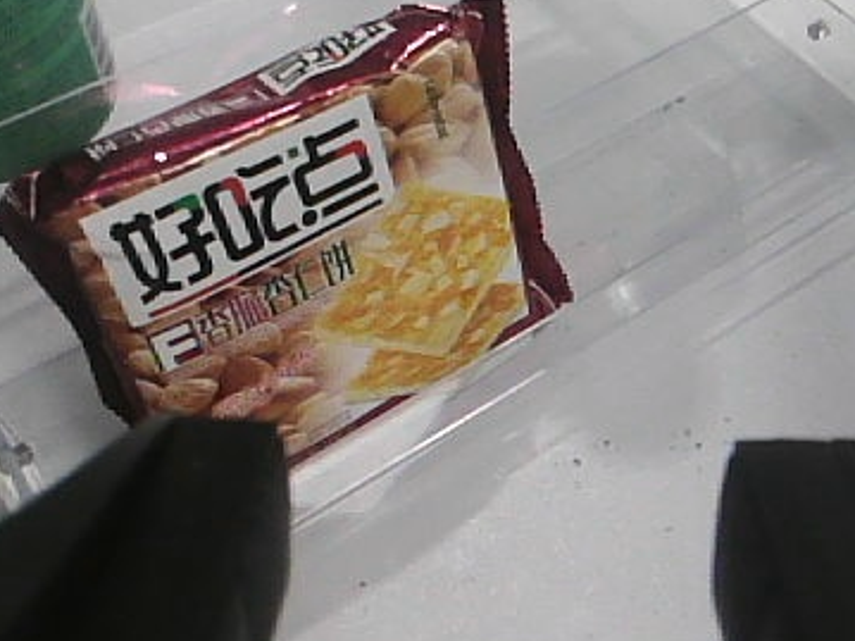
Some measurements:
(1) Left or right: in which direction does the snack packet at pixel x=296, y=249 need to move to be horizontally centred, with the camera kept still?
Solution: Right
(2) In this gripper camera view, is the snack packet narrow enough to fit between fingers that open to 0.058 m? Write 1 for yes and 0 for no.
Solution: 0
